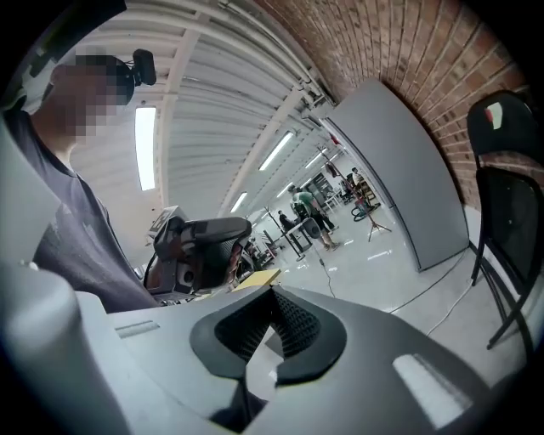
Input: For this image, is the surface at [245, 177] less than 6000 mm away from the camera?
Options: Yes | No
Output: Yes
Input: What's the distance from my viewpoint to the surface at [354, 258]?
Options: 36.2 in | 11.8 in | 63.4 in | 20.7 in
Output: 63.4 in
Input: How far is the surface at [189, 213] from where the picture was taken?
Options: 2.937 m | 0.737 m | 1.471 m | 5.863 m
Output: 2.937 m
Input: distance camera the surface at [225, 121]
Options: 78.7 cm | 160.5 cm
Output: 160.5 cm
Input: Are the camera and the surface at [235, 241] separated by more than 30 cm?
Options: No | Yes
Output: No
